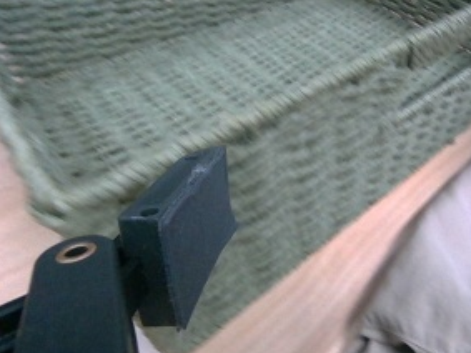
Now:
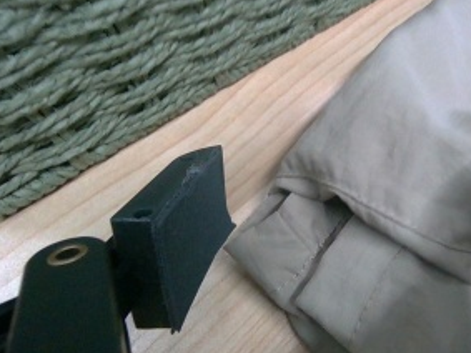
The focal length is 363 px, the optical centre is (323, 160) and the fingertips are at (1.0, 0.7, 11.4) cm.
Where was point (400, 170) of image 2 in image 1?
[444, 324]
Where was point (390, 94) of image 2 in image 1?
[431, 270]
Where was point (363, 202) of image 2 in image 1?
[423, 348]
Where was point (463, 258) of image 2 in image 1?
out of view
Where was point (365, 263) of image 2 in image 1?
out of view
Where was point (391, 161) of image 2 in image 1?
[437, 318]
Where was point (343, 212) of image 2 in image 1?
[407, 352]
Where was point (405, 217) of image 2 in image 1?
out of view
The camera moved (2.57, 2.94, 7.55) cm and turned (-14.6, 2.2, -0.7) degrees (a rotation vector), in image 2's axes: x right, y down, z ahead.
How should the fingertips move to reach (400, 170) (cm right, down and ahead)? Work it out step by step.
Match in image 1: (444, 324)
Lens distortion: small
Corrected for the turn = (444, 324) rotated by (14.6, -2.2, 0.7) degrees = (419, 222)
Parallax in y = 222 − 170 = 52 px
Pixels from centre = 222 − 160 = 62 px
Depth = (focal length × move down − pixels from centre × move ahead) / parallax = (363 × 2.94 − 62 × 7.55) / 52 = (1067.22 − 468.1) / 52 = 599.12 / 52 = 11.5 cm
Right of the camera = (x − centre x) × depth / focal length = (400 − 323) × 11.5 / 363 = 2.4 cm
Down from the camera = (y − centre y) × depth / focal length = (170 − 160) × 11.5 / 363 = 0.3 cm
Offset = (right, down, depth) − fingertips = (2.4, 0.3, 11.5) − (1.0, 0.7, 11.4) = (1.4, -0.4, 0.1) cm
Would the fingertips close on that exact spot? yes
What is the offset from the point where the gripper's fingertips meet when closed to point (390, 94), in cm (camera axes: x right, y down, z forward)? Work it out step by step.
Match in image 1: (431, 270)
Lens distortion: small
Corrected for the turn = (431, 270) rotated by (14.6, -2.2, 0.7) degrees = (411, 175)
Parallax in y = 175 − 94 = 81 px
Pixels from centre = 175 − 160 = 15 px
Depth = (focal length × move down − pixels from centre × move ahead) / parallax = (363 × 2.94 − 15 × 7.55) / 81 = (1067.22 − 113.25) / 81 = 953.97 / 81 = 11.8 cm
Right of the camera = (x − centre x) × depth / focal length = (390 − 323) × 11.8 / 363 = 2.2 cm
Down from the camera = (y − centre y) × depth / focal length = (94 − 160) × 11.8 / 363 = -2.1 cm
Offset = (right, down, depth) − fingertips = (2.2, -2.1, 11.8) − (1.0, 0.7, 11.4) = (1.2, -2.8, 0.4) cm
Would the fingertips close on that exact spot? no
